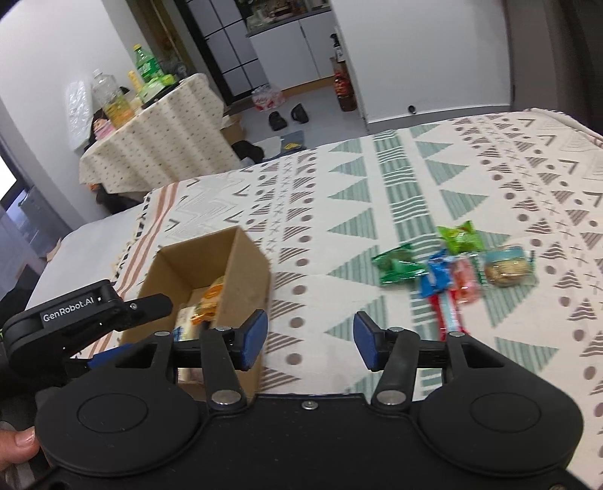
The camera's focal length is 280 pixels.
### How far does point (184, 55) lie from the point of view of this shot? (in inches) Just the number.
95.9

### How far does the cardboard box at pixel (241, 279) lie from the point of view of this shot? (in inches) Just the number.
12.0

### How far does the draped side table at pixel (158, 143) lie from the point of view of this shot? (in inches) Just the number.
29.6

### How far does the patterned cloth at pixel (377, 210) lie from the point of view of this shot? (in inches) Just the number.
16.8

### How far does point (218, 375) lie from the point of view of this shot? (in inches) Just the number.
2.5

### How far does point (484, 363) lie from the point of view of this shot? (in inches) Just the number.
2.7

